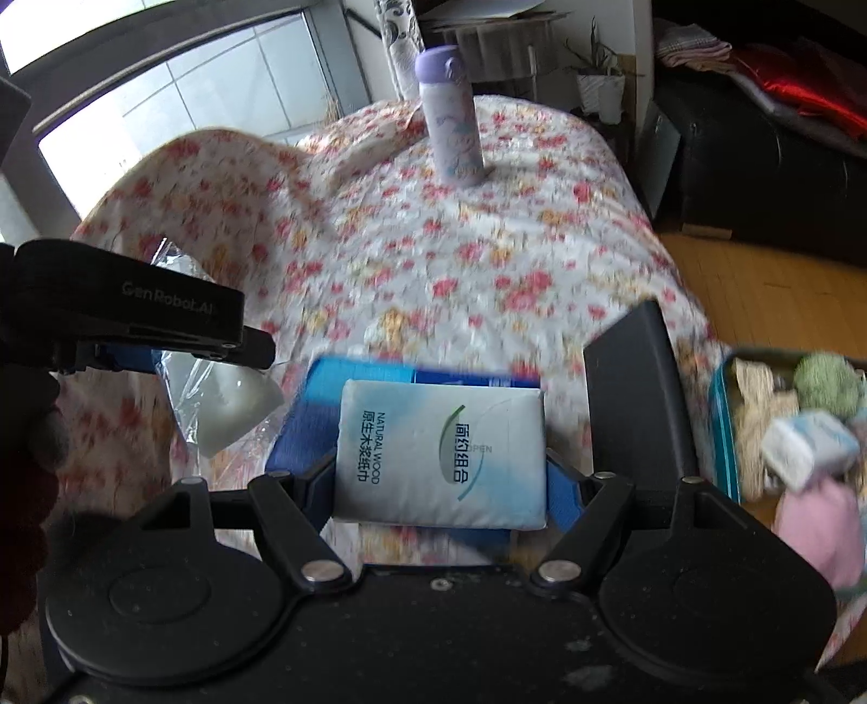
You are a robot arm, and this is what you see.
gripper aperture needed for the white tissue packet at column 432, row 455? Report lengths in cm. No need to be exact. The real-world width of the white tissue packet at column 432, row 455 is close to 5cm.
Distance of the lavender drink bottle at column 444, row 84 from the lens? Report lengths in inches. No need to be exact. The z-distance from the camera to the lavender drink bottle at column 444, row 84 is 15in.
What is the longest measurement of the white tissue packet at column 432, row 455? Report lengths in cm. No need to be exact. End to end, the white tissue packet at column 432, row 455 spans about 7cm.
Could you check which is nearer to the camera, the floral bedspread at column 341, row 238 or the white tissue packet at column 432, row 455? Comparing the floral bedspread at column 341, row 238 with the white tissue packet at column 432, row 455, the nearer to the camera is the white tissue packet.
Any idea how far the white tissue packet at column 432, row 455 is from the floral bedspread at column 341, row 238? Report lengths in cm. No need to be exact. Measured point to point, the white tissue packet at column 432, row 455 and the floral bedspread at column 341, row 238 are 39cm apart.
